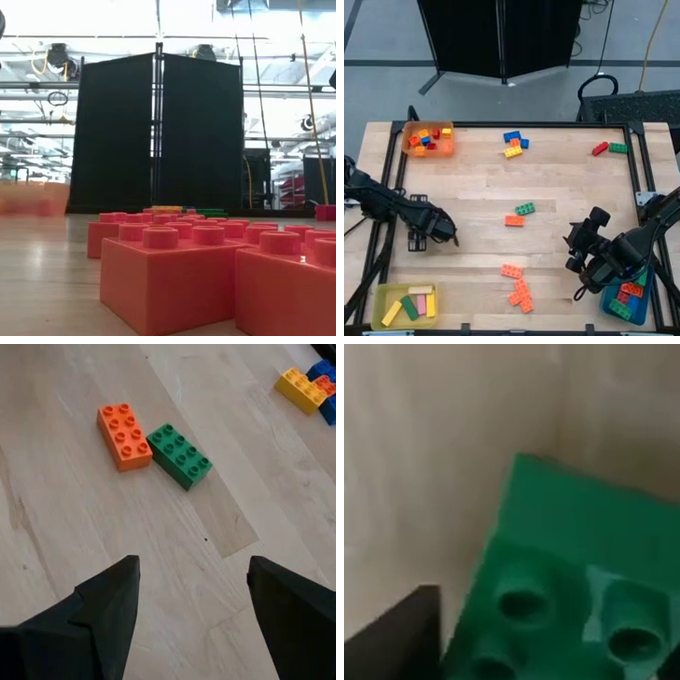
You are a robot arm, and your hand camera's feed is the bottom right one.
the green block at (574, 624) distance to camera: 8.3 centimeters
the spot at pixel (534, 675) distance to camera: 9.2 centimeters
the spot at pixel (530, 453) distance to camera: 8.9 centimeters
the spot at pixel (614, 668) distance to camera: 8.8 centimeters
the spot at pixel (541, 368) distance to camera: 8.1 centimeters
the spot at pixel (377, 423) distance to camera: 9.1 centimeters
